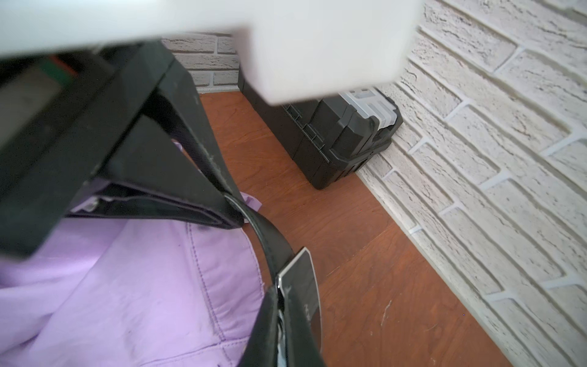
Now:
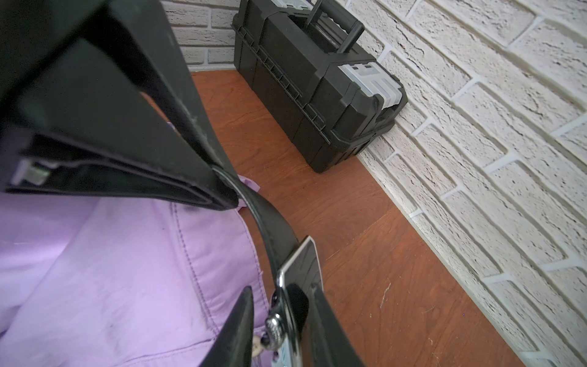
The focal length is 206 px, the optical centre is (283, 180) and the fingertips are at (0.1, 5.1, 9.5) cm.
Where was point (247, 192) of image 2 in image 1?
[252, 214]
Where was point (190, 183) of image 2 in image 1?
[207, 208]
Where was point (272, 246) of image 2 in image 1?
[273, 261]
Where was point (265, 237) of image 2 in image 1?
[267, 253]
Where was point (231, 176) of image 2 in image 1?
[238, 201]
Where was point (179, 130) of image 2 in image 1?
[198, 166]
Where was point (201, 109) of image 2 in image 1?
[217, 149]
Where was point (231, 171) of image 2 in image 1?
[238, 195]
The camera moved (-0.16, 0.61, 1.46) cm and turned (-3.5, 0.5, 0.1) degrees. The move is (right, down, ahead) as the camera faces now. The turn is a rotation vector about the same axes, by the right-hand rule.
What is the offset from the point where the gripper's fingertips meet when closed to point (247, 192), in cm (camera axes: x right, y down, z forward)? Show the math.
Match in image 1: (252, 214)
Lens distortion: small, but non-square pixels can throw off triangulation
Depth ~ 9.2 cm
Right of the camera = (x - centre x) * depth / focal length = (247 - 283) * 9.2 / 206 = -1.6 cm
Down from the camera = (y - centre y) * depth / focal length = (192 - 180) * 9.2 / 206 = 0.5 cm
Offset = (right, down, depth) - fingertips = (-1.6, 0.5, 9.2) - (0.1, 5.1, 9.5) = (-1.7, -4.6, -0.3) cm
Would closing now pinch that exact spot? no
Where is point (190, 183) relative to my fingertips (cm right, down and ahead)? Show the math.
Match in image 1: (207, 208)
Lens distortion: small, but non-square pixels can throw off triangulation
Depth ~ 7.9 cm
Right of the camera = (x - centre x) * depth / focal length = (190 - 283) * 7.9 / 206 = -3.6 cm
Down from the camera = (y - centre y) * depth / focal length = (183 - 180) * 7.9 / 206 = 0.1 cm
Offset = (right, down, depth) - fingertips = (-3.6, 0.1, 7.9) - (0.1, 5.1, 9.5) = (-3.7, -5.0, -1.6) cm
Would closing now pinch that exact spot? no
